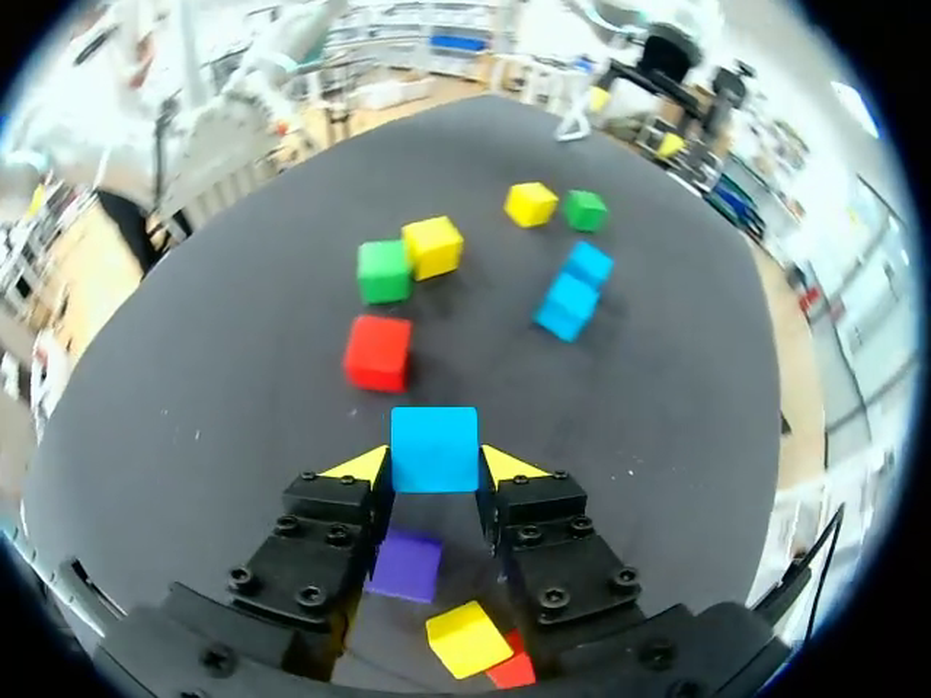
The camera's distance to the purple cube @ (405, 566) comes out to 103 millimeters.
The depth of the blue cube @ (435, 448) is 98 millimeters.
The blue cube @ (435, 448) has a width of 30 millimeters.
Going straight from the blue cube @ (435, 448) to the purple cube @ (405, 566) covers 61 millimeters.
